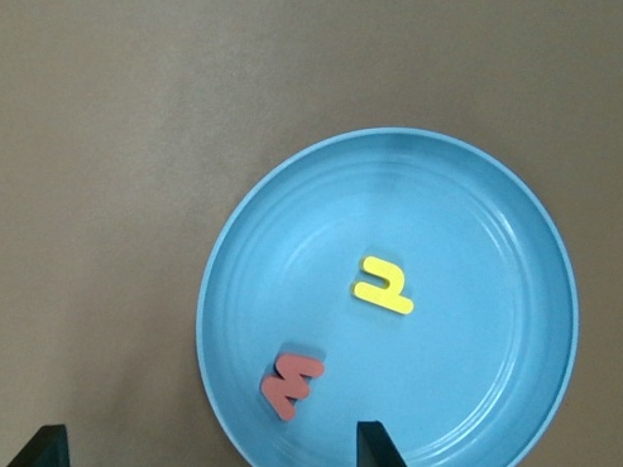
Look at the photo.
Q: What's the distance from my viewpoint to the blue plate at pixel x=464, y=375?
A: Roughly 26.7 cm.
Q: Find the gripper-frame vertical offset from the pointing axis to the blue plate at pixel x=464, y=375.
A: Down: 2.0 cm.
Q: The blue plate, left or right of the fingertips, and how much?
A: Right: 13.1 cm.
